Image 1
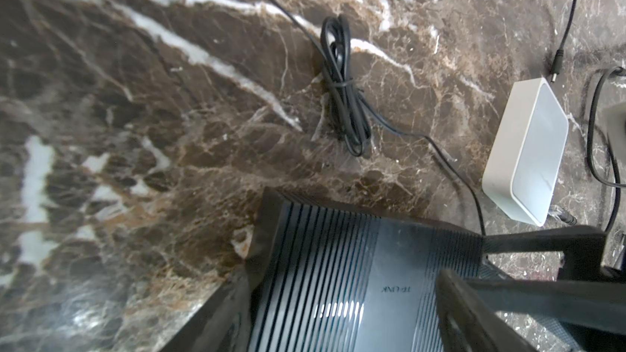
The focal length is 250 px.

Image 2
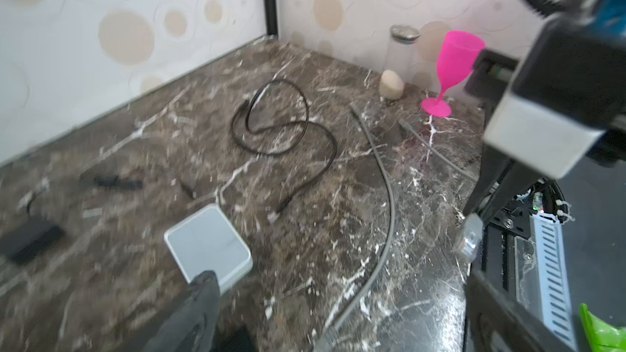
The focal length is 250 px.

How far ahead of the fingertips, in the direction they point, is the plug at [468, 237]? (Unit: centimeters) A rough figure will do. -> 6 cm
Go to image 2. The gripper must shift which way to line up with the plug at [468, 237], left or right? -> right
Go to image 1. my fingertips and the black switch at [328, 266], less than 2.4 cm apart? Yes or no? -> yes
